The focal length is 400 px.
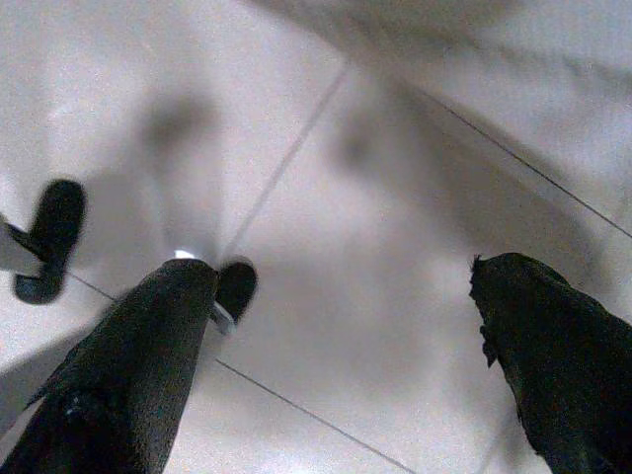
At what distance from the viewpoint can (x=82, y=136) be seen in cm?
61.6

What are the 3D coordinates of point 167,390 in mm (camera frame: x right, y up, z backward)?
(-26, -28, -73)

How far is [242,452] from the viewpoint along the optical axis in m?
0.632

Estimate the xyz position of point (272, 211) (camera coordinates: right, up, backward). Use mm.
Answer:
(-62, 39, -638)

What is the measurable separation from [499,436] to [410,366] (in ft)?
0.659

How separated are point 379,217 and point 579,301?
585 mm

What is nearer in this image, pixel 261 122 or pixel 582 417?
pixel 582 417

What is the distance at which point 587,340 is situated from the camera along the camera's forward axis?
0.067m

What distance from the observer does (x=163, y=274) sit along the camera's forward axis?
0.091 meters

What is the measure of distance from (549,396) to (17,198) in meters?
0.728

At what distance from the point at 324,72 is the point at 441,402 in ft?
1.909

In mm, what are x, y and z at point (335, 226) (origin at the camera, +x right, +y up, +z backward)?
(40, 15, -648)

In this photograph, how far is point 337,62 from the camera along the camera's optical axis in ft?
2.145

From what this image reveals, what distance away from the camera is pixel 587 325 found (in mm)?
70

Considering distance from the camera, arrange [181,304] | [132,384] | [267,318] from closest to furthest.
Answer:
[132,384] < [181,304] < [267,318]

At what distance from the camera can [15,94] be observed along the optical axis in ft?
1.996

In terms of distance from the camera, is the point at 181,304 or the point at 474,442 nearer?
the point at 181,304

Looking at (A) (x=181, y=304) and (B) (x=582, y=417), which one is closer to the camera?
(B) (x=582, y=417)

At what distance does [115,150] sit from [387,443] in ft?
2.107

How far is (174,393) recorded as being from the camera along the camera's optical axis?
77 mm

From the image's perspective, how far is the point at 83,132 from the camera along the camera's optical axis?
2.020 ft

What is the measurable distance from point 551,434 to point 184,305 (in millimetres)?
74

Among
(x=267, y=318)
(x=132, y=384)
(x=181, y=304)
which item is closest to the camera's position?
(x=132, y=384)
